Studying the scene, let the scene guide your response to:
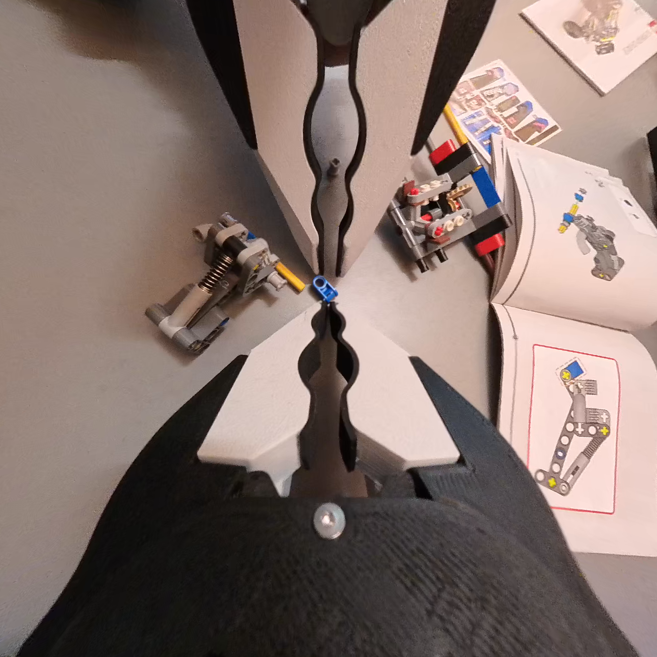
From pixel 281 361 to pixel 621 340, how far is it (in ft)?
0.722

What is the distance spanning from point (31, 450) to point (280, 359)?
0.123 metres

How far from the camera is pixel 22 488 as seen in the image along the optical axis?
11.6 centimetres

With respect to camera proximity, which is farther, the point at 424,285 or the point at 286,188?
the point at 424,285

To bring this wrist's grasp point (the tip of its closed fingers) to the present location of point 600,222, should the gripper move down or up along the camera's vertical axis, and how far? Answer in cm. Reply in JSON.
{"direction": "up", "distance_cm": 5.4}

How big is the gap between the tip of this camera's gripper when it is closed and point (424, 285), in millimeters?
63

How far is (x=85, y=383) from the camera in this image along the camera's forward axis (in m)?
0.128

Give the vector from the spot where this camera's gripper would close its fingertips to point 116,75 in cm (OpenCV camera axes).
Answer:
(-12.7, -13.7, 1.3)

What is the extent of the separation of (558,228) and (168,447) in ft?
0.733

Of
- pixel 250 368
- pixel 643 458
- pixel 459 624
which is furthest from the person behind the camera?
pixel 643 458

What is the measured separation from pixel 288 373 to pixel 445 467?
0.163ft

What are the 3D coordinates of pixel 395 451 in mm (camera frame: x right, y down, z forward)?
(16, 29, 65)

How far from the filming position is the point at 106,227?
0.476 feet

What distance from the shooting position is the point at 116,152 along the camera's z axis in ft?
0.509

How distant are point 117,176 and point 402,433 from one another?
0.193 meters

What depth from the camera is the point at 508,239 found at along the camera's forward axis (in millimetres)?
172

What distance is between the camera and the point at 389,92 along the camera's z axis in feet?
0.314

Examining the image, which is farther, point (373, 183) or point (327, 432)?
point (327, 432)

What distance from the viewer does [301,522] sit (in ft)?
0.162

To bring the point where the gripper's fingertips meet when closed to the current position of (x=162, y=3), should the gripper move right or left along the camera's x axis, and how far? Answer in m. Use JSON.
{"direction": "left", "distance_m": 0.110}

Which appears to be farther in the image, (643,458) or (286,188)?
(643,458)

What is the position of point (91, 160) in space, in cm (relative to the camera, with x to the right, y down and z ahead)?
(-13.0, -9.2, 15.2)

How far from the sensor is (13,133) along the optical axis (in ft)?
0.482

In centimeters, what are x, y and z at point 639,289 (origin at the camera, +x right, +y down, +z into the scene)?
(18.9, -2.4, 16.8)

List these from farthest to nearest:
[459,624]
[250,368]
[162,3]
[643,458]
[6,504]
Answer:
[162,3] → [643,458] → [6,504] → [250,368] → [459,624]

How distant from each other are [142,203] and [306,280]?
0.324ft

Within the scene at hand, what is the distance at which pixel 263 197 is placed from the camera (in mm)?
165
